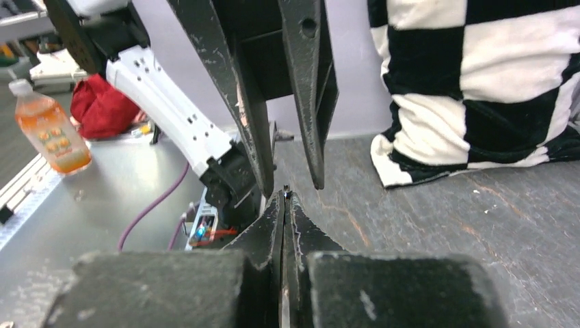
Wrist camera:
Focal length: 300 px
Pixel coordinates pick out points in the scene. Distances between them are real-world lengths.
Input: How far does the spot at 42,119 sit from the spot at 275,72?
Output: 61.2 cm.
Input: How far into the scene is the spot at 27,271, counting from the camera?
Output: 47.8 cm.
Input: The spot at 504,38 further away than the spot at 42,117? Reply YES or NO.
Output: NO.
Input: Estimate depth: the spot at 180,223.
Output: 52.4 cm.
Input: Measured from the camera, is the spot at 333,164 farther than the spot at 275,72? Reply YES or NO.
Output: YES.
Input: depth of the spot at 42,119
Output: 57.5 cm.
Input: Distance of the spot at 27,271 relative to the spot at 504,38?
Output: 80.7 cm.
